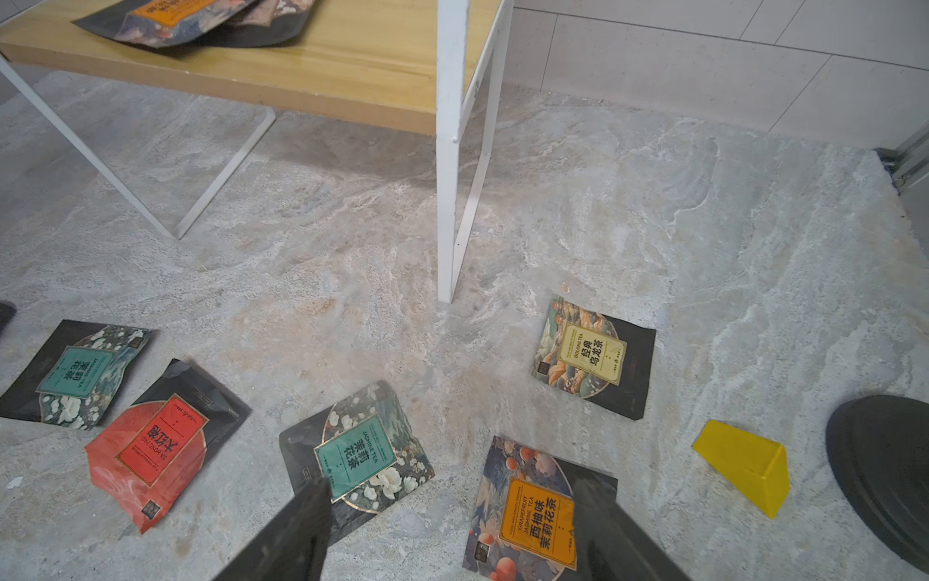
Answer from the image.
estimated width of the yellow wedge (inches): 1.5
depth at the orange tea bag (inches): 8.7
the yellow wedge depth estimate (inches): 8.6
